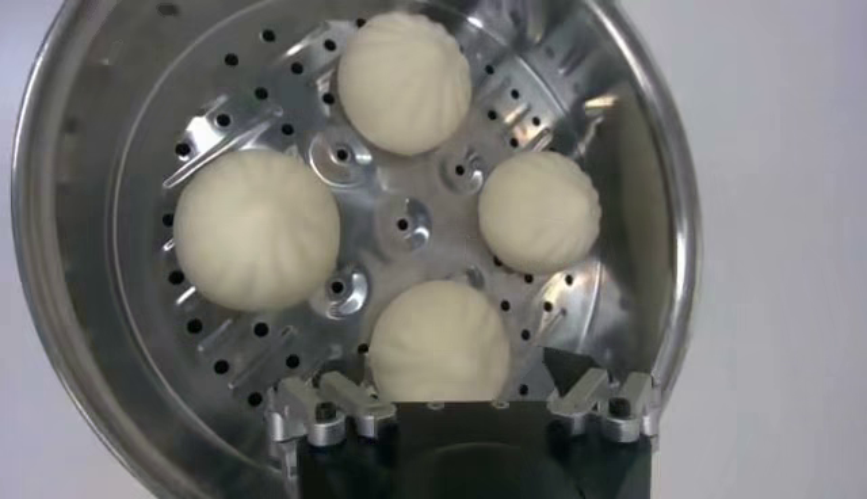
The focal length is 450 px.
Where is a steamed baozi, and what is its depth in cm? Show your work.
Position in the image: (404, 83)
Endpoints: (354, 32), (454, 132)
Span in pixels = sqrt((454 - 354)**2 + (132 - 32)**2) = 141 px
True span ~ 7.2 cm
Depth = focal length * true span / span in pixels = 450 * 7.2 / 141 = 23.0 cm
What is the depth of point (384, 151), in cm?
25.8
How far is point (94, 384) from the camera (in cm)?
14.2
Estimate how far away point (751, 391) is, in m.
0.357
